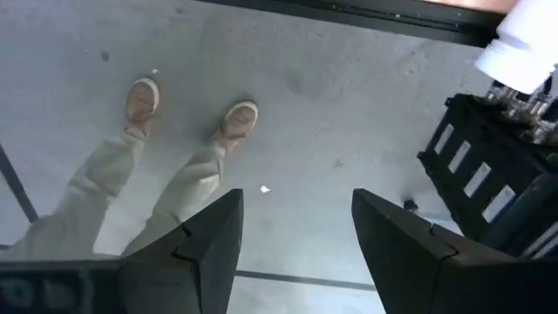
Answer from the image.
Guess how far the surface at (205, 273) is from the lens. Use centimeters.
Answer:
6.6 cm
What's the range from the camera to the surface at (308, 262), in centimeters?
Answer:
163.7 cm
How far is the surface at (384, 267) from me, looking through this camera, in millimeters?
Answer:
82 mm
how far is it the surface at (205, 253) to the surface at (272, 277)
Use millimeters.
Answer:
1831 mm
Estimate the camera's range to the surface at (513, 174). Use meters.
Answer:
0.276 m
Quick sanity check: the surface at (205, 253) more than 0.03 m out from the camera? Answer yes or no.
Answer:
yes
